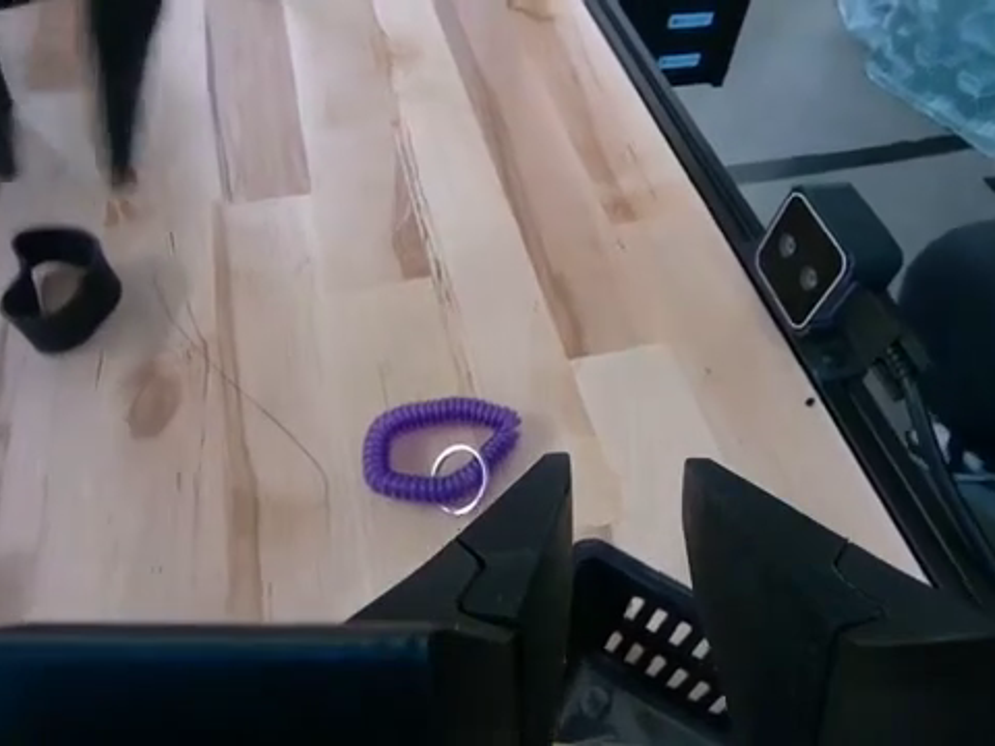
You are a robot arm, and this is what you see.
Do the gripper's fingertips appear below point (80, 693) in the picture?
No.
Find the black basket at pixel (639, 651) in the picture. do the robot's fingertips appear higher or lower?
Higher.
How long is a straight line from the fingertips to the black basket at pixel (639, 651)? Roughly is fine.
101 mm.
